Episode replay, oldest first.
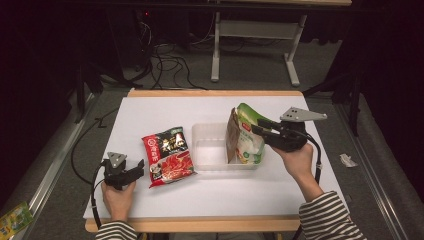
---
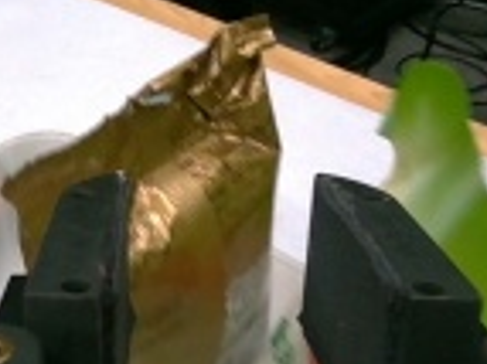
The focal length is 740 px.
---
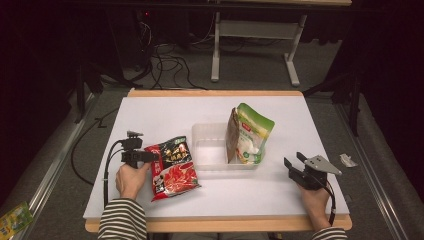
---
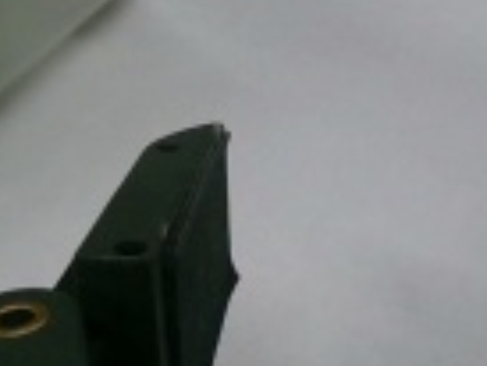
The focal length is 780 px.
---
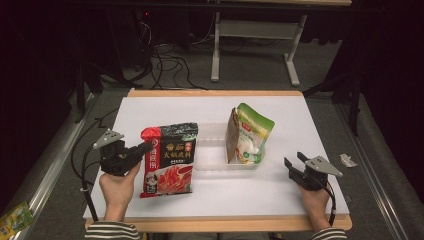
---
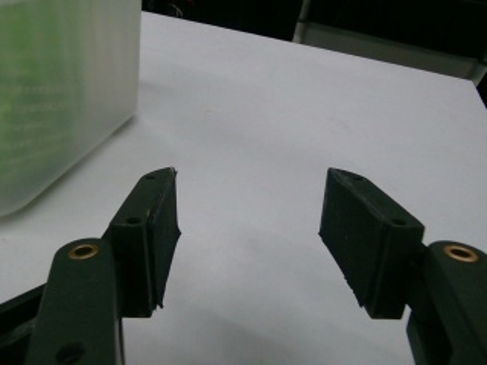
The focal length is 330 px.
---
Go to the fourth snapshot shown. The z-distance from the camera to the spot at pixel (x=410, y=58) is 8.4 inches.
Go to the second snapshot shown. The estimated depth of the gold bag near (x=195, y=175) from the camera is 5.8 inches.
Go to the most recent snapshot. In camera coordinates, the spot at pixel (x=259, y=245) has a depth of 6.2 inches.
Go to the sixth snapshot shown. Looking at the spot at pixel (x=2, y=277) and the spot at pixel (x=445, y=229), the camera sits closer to the spot at pixel (x=2, y=277).
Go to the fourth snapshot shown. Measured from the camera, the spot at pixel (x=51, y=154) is 7.2 inches away.
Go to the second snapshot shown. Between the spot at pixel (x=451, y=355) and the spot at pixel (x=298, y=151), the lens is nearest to the spot at pixel (x=451, y=355).
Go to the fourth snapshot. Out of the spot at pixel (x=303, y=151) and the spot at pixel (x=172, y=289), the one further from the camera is the spot at pixel (x=303, y=151).
